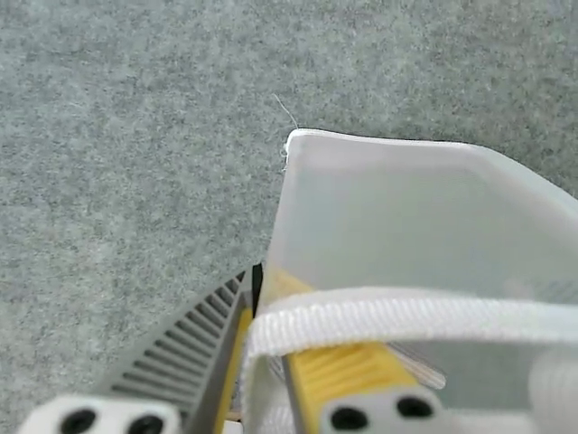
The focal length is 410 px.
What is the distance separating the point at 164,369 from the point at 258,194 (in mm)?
215

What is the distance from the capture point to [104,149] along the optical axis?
0.855 feet

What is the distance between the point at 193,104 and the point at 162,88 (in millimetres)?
22

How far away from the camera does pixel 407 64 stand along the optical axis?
0.28 m

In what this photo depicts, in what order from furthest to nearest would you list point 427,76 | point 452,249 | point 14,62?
point 427,76
point 14,62
point 452,249

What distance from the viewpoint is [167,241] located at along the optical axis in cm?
26.7

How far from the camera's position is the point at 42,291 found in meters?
0.26

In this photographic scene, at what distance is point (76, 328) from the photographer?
0.865 ft

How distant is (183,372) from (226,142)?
220 mm

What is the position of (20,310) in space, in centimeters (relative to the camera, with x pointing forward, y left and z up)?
(26.0, 16.3, -6.2)

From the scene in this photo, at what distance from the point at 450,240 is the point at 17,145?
257mm

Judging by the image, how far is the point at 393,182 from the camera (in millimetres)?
199

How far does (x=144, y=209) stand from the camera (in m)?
0.26

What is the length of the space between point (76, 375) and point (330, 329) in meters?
0.26

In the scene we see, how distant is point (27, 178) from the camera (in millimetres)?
257

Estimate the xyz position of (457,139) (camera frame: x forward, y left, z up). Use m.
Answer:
(0.268, -0.115, 0.047)

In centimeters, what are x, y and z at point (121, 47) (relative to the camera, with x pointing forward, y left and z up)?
(25.8, 9.9, 10.3)

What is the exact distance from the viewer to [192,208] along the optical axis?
0.880ft

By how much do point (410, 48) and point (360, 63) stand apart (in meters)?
0.04

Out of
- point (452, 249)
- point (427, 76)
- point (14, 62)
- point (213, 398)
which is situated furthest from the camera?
point (427, 76)

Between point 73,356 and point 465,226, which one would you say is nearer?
point 465,226

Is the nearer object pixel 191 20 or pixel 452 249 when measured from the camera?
pixel 452 249

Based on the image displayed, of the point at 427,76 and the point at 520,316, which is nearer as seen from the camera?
the point at 520,316
